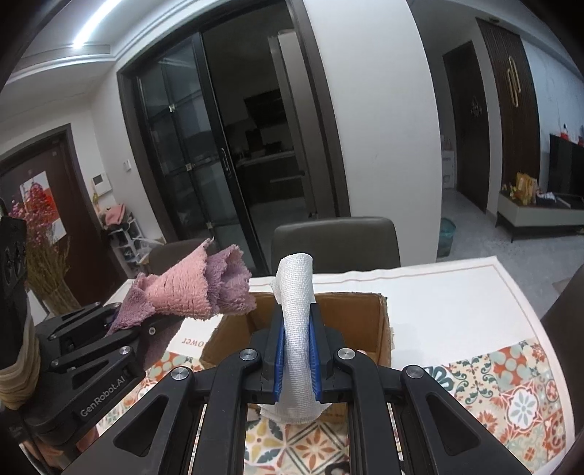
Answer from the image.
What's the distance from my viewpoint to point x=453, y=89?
76.0 in.
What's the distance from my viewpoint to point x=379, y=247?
23.4 in.
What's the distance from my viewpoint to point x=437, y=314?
15.6 in.
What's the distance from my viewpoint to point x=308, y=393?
3.7 in.
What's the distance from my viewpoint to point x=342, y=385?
2.6 in.
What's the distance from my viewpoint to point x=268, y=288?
24.0 in.
